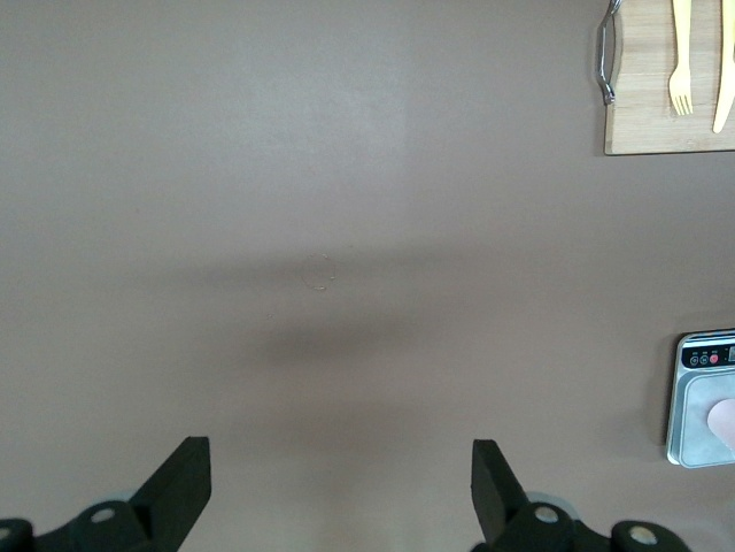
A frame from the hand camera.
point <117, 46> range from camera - 19 inches
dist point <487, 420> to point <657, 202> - 14 inches
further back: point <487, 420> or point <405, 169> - point <487, 420>
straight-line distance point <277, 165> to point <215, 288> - 7 inches
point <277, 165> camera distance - 20 inches
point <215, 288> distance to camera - 21 inches
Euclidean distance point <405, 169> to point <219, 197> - 9 inches
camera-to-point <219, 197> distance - 20 inches
